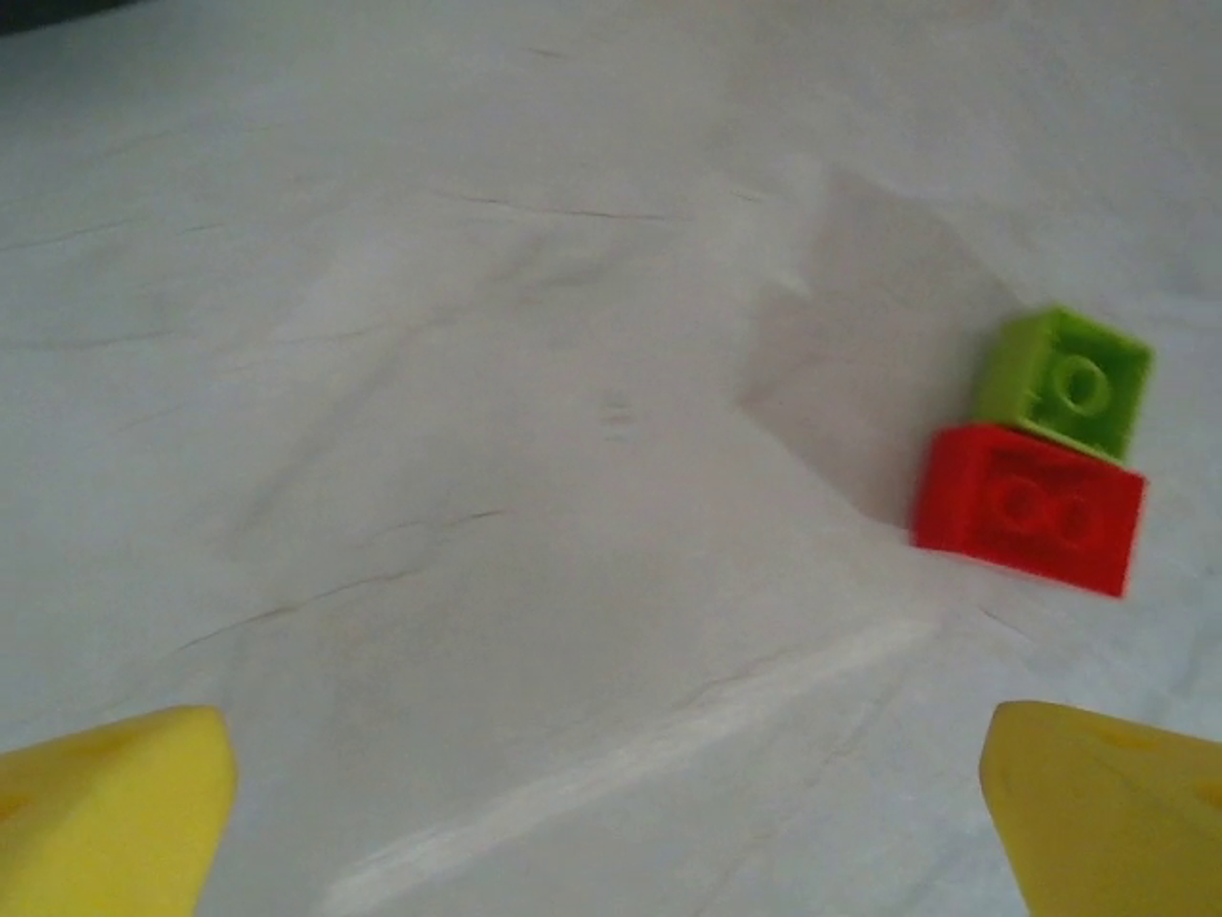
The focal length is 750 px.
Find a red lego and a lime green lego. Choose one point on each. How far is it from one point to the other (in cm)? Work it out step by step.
Red lego: at (1028, 505), depth ≈ 18.1 cm
Lime green lego: at (1066, 377), depth ≈ 18.7 cm
Gap across the image ≈ 3.5 cm
Depth gap = 18.7 − 18.1 = 0.6 cm
Distance = √(gap across the image² + depth gap²) = √(3.5² + 0.6²) = 3.6 cm
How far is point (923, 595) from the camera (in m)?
0.197
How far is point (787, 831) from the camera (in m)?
0.188
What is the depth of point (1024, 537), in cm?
18.1
